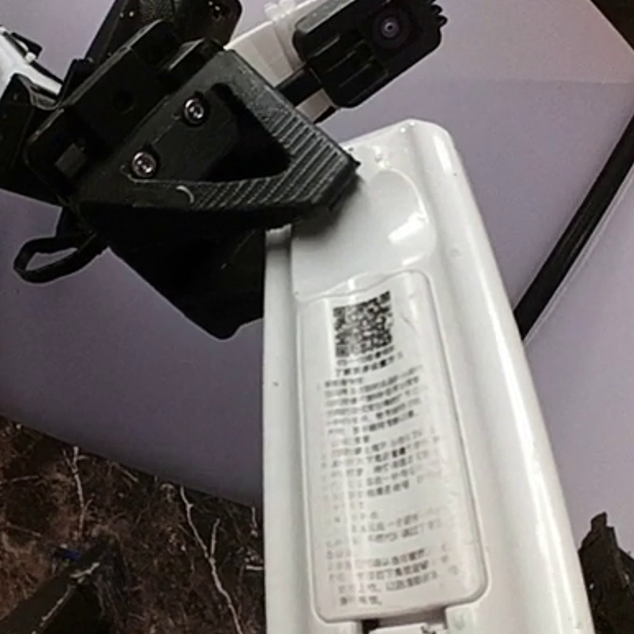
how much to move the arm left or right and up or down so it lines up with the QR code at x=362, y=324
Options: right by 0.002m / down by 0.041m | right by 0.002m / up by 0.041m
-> right by 0.002m / up by 0.041m
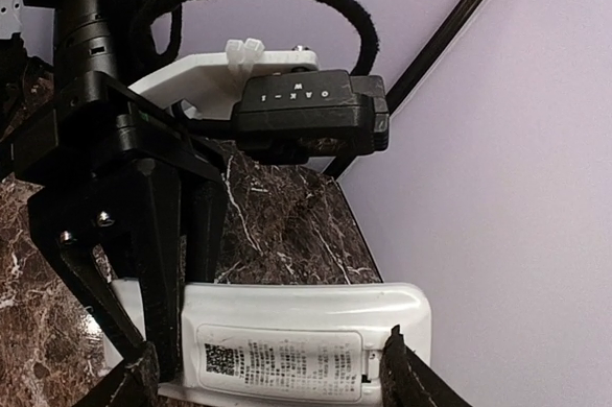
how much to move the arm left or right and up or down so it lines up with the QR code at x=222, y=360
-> Left by 0.016m / down by 0.016m.
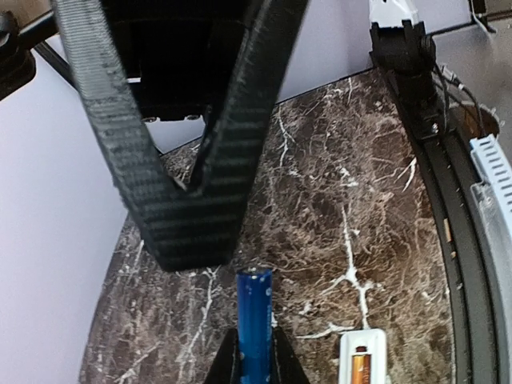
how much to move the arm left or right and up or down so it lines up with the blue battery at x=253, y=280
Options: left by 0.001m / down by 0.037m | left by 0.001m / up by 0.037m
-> left by 0.001m / up by 0.037m
